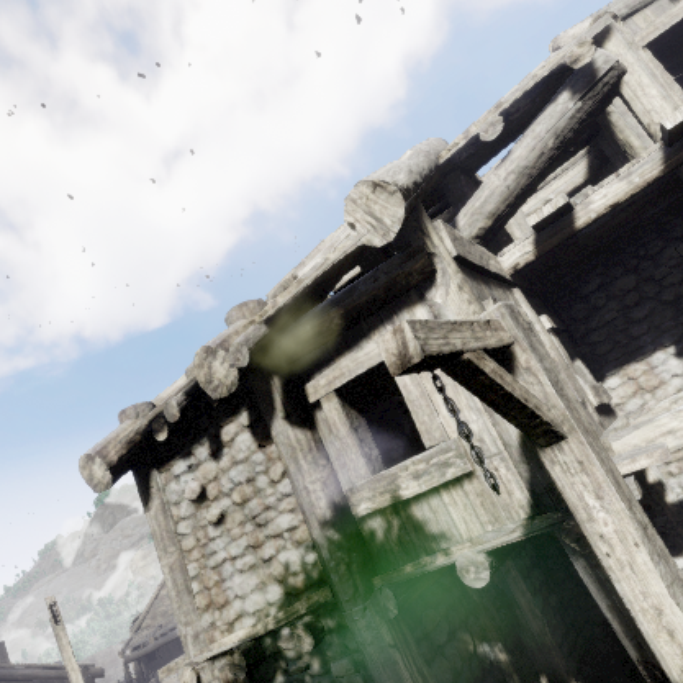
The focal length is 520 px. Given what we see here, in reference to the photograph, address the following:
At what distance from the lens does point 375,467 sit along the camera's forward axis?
547cm

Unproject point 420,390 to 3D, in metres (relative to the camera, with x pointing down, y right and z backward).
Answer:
(0.49, 0.74, -5.05)

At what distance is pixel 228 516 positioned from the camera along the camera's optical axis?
6.20 m

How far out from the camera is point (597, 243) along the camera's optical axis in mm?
7599

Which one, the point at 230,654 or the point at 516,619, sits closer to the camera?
the point at 230,654

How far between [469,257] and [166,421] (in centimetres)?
403

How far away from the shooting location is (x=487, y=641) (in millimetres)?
6135

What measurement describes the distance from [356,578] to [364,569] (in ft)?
0.42

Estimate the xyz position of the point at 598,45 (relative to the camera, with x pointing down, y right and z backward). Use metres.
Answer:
(-3.44, 3.01, -6.75)

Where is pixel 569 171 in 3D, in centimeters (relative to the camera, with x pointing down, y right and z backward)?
(-396, 537, -1325)

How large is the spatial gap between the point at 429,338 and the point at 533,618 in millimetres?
6737

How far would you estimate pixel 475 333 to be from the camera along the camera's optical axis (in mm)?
2947

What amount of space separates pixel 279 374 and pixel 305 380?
0.31 meters

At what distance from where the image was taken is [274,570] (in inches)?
225

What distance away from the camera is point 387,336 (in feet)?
7.99

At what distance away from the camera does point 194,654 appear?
20.1ft

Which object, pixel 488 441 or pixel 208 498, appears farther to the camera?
pixel 208 498

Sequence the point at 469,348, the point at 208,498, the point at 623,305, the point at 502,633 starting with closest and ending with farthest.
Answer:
the point at 469,348 < the point at 208,498 < the point at 623,305 < the point at 502,633

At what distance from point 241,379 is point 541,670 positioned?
606cm

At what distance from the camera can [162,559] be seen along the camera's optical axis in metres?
6.53

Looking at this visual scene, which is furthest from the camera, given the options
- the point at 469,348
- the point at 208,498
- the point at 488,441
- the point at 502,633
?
the point at 502,633

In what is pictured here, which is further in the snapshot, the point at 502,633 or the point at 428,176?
the point at 502,633

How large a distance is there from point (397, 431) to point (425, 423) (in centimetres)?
801
